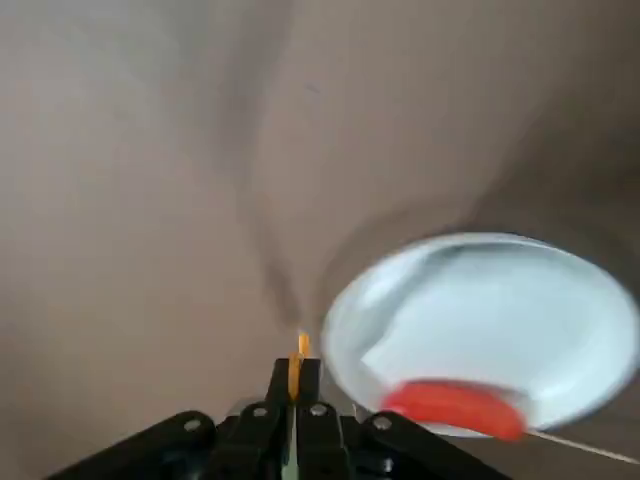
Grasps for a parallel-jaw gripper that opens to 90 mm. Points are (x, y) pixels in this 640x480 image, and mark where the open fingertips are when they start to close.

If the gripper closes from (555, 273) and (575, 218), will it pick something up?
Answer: No

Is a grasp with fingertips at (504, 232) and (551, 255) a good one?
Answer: No

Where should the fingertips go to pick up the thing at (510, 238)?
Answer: [[517, 269], [538, 214]]

